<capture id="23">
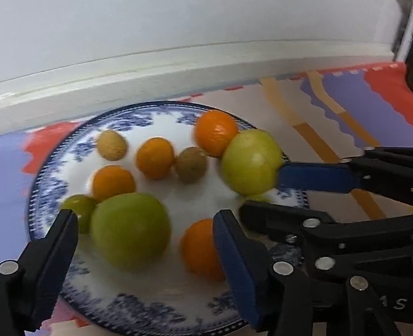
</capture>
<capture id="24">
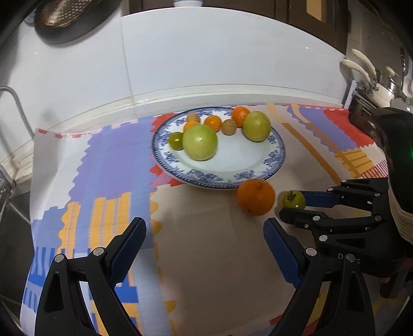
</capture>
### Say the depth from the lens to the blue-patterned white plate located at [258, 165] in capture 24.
about 22 centimeters

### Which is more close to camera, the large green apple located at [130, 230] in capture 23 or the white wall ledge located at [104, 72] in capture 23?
the large green apple

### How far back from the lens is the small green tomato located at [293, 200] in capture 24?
about 15 centimeters

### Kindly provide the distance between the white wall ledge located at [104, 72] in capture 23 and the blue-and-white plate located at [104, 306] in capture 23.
about 21 centimeters

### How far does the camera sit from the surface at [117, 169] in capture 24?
about 22 centimeters

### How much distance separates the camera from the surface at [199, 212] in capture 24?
about 18 centimeters

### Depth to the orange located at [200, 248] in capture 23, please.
about 16 centimeters

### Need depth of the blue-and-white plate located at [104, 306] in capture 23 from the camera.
about 14 centimeters

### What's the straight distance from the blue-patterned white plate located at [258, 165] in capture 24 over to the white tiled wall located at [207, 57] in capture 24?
about 24 centimeters

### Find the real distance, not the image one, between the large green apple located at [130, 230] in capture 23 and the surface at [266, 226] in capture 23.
about 8 centimeters

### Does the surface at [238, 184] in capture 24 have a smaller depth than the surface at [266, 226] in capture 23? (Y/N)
N

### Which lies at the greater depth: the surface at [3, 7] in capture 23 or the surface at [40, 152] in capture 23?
the surface at [40, 152] in capture 23

